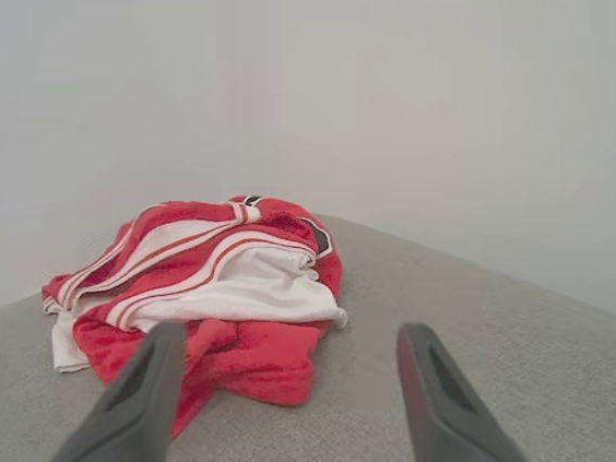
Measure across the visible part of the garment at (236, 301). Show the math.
Real size ≈ 20.2 cm
Edges: (52, 347), (339, 277)
Size in the image = √((339 - 52)² + (347 - 277)²) = 295 px
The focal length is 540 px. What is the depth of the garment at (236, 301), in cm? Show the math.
Distance = focal length · real size / size in the image = 540 · 20.2 / 295 = 37.0 cm
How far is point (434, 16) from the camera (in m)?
0.56
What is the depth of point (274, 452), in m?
0.27
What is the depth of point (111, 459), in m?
0.07
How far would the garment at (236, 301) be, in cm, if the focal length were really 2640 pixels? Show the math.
Distance = focal length · real size / size in the image = 2640 · 20.2 / 295 = 180.8 cm
